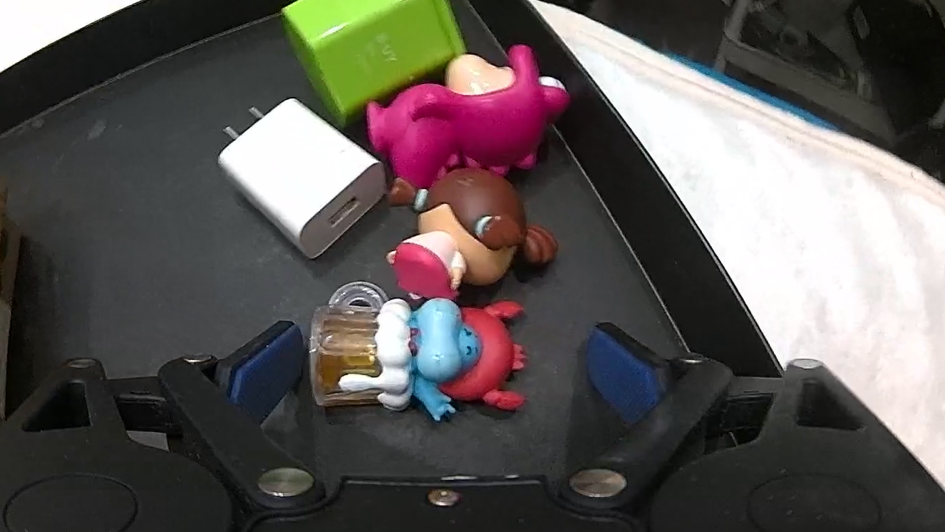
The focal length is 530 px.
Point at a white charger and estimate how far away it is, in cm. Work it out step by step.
Position in the image: (299, 170)
Opposite edges: (263, 213), (342, 134)
Span in the image = sqrt((342 - 263)**2 + (213 - 134)**2) = 112 px
Physical span ~ 3.6 cm
Distance = focal length * physical span / span in the image = 530 * 3.6 / 112 = 17.0 cm
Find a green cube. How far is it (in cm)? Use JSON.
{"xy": [378, 28], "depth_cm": 16.8}
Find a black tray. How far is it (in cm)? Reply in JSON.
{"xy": [145, 264], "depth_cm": 16.7}
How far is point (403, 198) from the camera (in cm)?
17.5
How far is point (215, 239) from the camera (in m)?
0.172
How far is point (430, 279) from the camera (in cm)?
13.8
